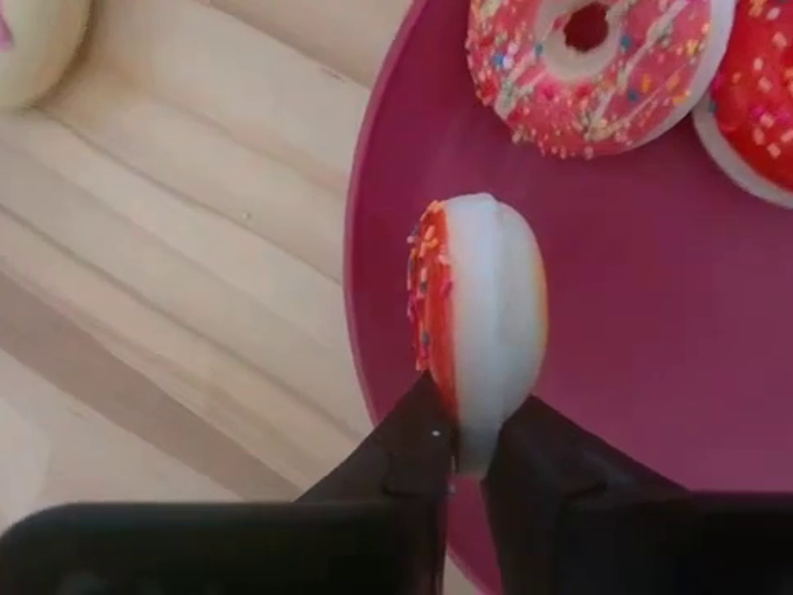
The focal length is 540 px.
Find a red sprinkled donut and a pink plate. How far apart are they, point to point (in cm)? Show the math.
Red sprinkled donut: pixel (588, 101), depth: about 10.7 cm
Pink plate: pixel (749, 316), depth: about 11.6 cm
Gap in the image plane: about 5.7 cm
Depth gap = 11.6 - 10.7 = 0.9 cm
Total distance = sqrt(gap in the image plane^2 + depth gap^2) = sqrt(5.7^2 + 0.9^2) = 5.8 cm
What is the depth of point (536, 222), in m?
0.13
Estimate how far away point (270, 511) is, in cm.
3.5
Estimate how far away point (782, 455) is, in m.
0.12
